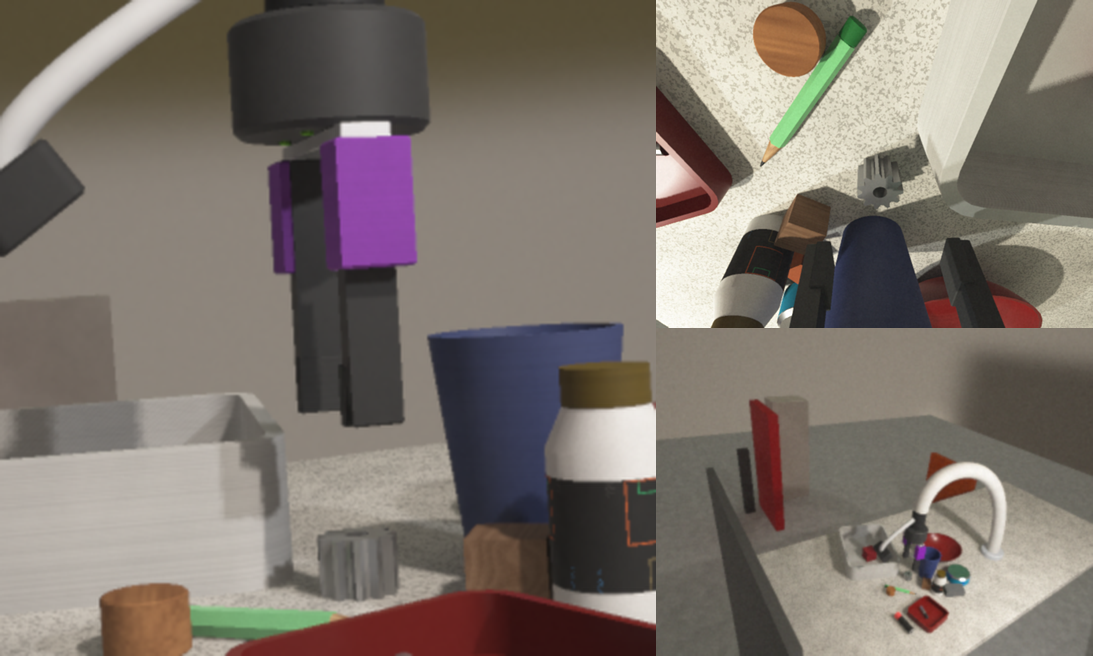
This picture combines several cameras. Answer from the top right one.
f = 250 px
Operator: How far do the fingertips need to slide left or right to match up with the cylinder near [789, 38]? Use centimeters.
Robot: Left: 4.3 cm.
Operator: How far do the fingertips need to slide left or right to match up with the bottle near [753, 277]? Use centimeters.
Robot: Left: 8.5 cm.
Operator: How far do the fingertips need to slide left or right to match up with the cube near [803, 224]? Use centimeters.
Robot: Left: 5.5 cm.
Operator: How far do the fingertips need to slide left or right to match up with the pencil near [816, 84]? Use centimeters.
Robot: Left: 3.6 cm.
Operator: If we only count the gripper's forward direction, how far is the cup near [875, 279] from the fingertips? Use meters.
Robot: 0.007 m.
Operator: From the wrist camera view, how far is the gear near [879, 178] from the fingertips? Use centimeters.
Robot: 4.7 cm.
